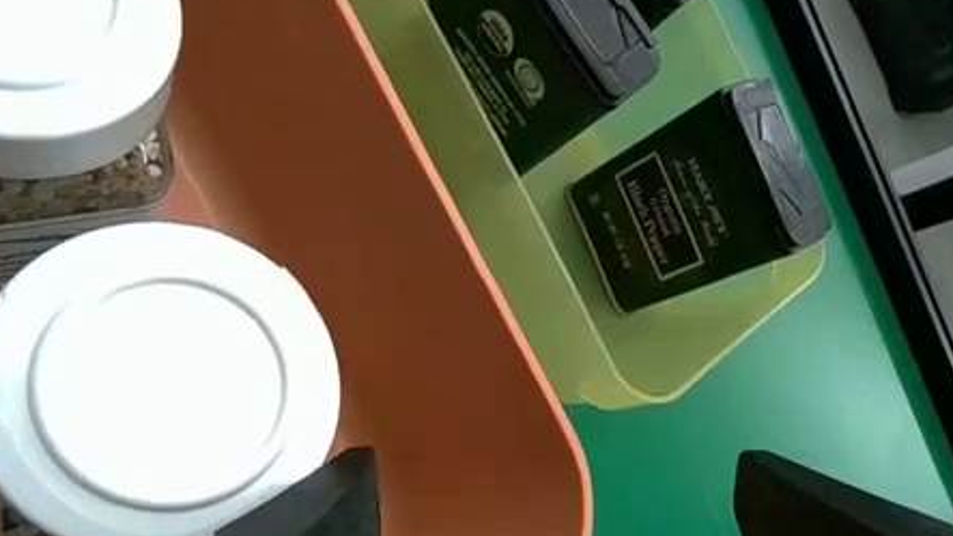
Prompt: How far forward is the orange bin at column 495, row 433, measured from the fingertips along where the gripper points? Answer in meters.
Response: 0.062 meters

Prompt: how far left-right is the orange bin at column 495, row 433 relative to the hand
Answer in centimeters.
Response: 1.3 centimeters left

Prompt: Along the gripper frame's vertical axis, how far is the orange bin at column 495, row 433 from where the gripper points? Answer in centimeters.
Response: 2.4 centimeters down

